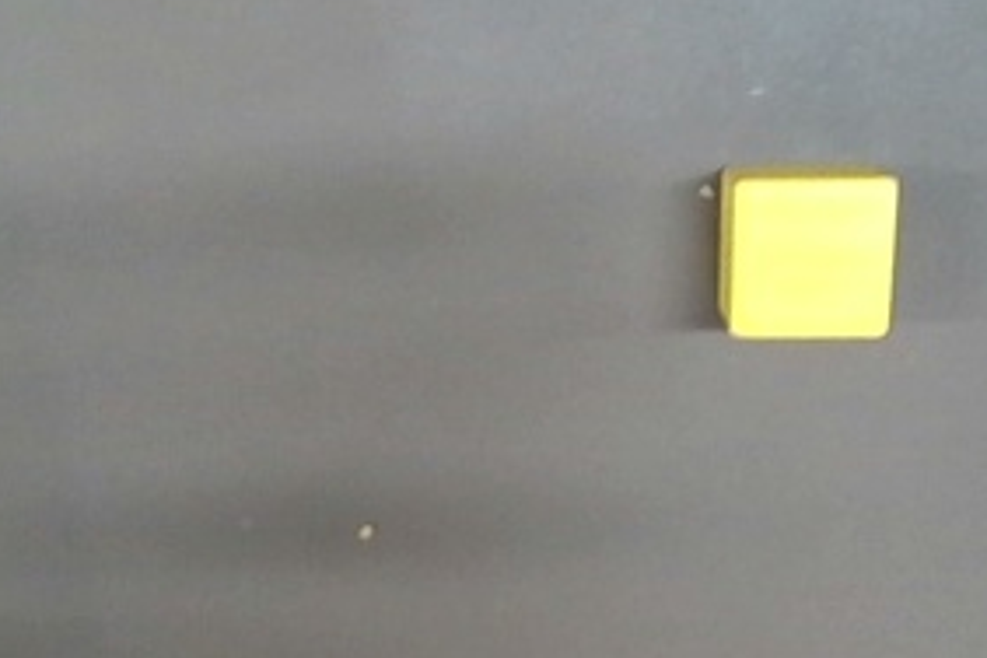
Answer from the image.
(1) What distance separates the yellow block near x=810, y=236 from the camera? No need to be exact.
Solution: 17 in
(2) How wide is the yellow block near x=810, y=236, for grasping purposes? No need to be exact.
Solution: 2 in
